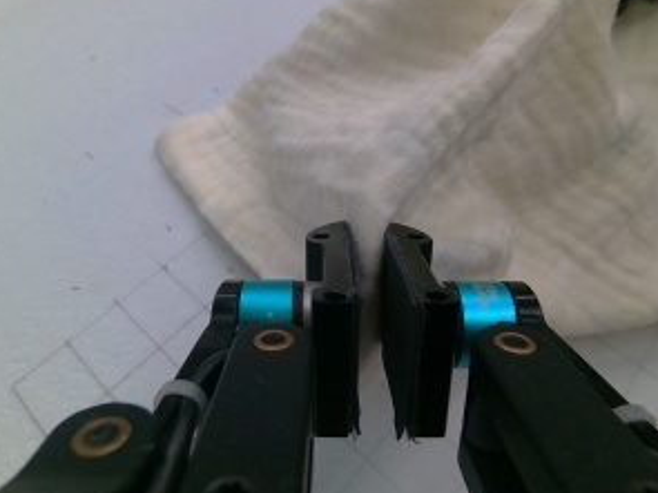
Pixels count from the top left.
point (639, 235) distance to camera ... 17.6 centimetres
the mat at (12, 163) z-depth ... 20.1 centimetres
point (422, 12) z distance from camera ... 16.5 centimetres
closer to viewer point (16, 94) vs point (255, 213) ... Point (255, 213)
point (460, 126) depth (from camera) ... 14.0 centimetres
